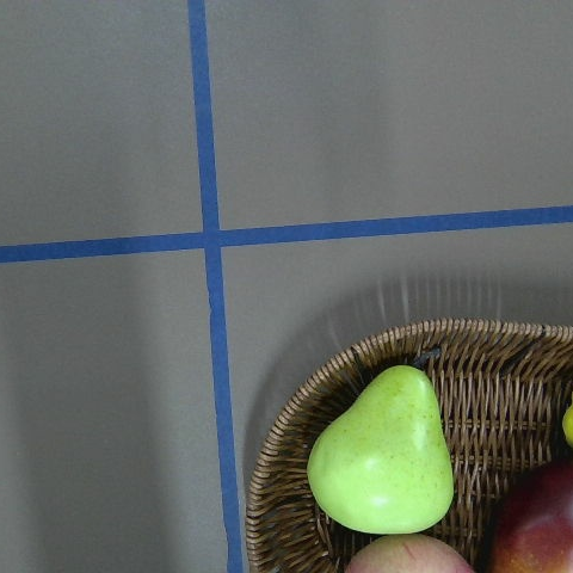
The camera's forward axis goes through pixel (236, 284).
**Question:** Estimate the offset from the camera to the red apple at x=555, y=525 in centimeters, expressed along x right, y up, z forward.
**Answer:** (16.4, -12.4, 28.3)

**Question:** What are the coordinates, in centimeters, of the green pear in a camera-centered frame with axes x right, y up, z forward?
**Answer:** (7.2, -9.6, 27.4)

